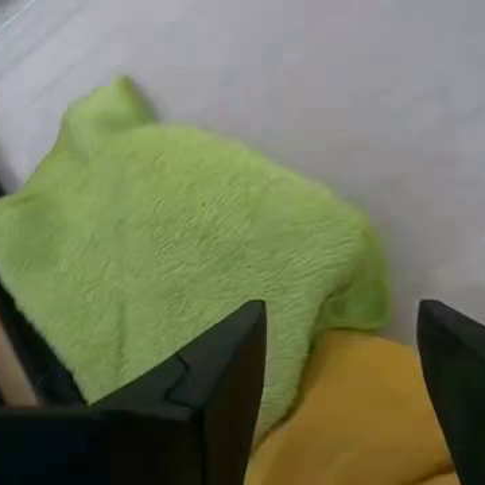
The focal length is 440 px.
Where does the yellow towel at 365,412 sit laterally compared with the fingertips? Measure in m.

0.011 m to the right

Side of the bright green towel at 171,256 with respect to the end effector: left or right?

left

Is the bright green towel at 171,256 still farther away than 0.1 m along the line the tool tip is pointing? (yes/no)

no

What's the depth to the yellow towel at 365,412? Measure in m.

0.160 m

